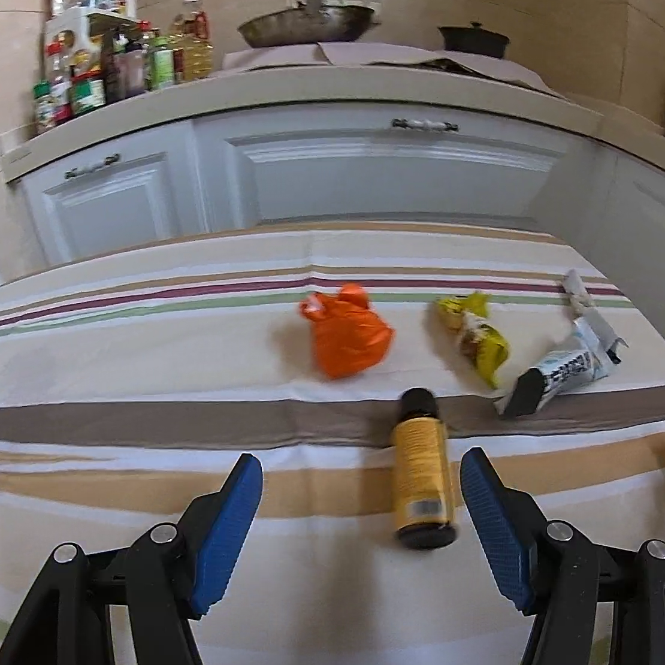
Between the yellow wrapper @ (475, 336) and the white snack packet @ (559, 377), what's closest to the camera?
the white snack packet
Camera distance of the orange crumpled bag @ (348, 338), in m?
around 0.184 metres
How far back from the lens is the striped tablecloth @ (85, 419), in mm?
around 169 millimetres
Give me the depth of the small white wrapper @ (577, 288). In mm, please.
around 263 millimetres
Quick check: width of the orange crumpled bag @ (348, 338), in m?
around 0.040 metres
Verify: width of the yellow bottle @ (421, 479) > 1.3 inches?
no
